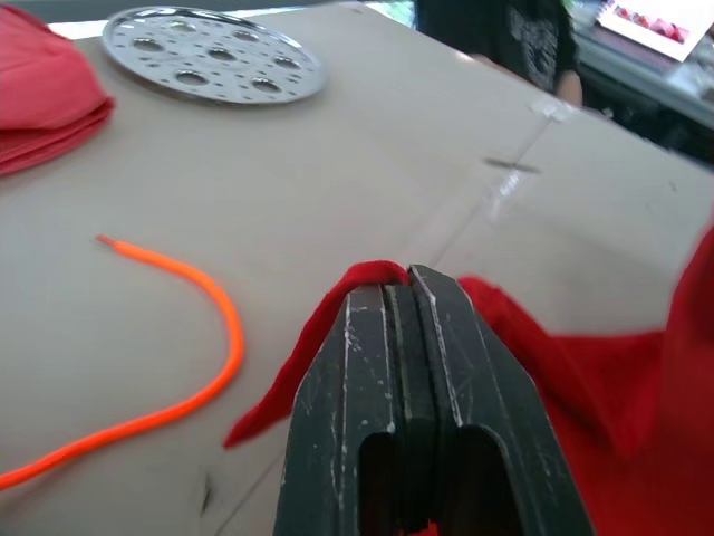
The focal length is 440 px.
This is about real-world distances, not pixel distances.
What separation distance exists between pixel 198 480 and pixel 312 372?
137mm

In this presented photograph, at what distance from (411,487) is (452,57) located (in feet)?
2.293

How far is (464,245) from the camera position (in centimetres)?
32.2

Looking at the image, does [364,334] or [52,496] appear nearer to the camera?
[364,334]

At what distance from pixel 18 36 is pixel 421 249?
0.327m

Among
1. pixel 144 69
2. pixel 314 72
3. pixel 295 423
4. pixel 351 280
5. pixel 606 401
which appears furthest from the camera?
pixel 314 72

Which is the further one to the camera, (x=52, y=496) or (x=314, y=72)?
(x=314, y=72)

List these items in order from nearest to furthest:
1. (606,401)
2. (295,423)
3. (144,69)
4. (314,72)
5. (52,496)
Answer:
(295,423) < (52,496) < (606,401) < (144,69) < (314,72)

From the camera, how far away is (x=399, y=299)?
79 millimetres

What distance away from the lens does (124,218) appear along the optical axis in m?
0.265

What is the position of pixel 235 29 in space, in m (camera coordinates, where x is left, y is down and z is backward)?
(0.137, -0.267, -0.494)

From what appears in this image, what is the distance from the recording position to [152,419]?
0.180 m

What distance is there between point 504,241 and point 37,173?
0.324 meters

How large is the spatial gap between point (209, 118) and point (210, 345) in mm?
234

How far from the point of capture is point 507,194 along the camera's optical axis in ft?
1.280

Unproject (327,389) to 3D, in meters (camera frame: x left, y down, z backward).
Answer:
(0.004, 0.017, -0.062)

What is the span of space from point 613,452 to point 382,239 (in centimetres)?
18.0

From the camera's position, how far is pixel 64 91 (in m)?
0.292

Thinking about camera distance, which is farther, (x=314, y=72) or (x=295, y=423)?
(x=314, y=72)

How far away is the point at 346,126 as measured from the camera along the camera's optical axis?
41.5 centimetres

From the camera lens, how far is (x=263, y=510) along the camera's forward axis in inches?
6.60

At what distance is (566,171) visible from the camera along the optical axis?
452 mm

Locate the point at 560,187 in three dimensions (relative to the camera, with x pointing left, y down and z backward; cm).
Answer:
(-19.7, -7.7, -42.4)
